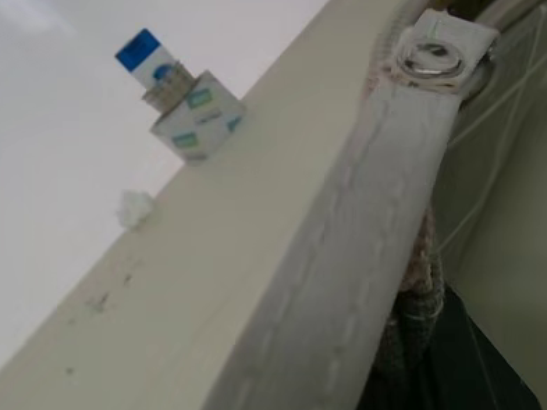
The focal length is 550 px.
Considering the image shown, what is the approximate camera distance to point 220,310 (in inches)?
11.86

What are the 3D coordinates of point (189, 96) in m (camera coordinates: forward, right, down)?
(0.574, -0.084, -0.110)

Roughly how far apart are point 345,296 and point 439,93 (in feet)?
0.104

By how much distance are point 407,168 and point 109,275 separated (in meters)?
0.523

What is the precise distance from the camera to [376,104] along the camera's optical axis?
0.071 metres

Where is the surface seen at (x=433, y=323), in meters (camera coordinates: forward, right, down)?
(0.068, 0.020, 0.015)

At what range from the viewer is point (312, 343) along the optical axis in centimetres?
5.9

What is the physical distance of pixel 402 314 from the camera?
6.8cm

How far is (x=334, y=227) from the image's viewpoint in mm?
62

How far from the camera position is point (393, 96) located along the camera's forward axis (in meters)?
0.072

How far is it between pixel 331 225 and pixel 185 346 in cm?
25.4

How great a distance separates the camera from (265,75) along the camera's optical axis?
668mm

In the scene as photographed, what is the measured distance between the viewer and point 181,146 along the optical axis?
58.9cm

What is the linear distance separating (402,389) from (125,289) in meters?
0.431

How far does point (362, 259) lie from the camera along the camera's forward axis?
0.198 feet

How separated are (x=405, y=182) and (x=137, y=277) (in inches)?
16.96

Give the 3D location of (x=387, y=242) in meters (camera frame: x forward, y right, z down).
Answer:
(0.061, 0.013, 0.004)
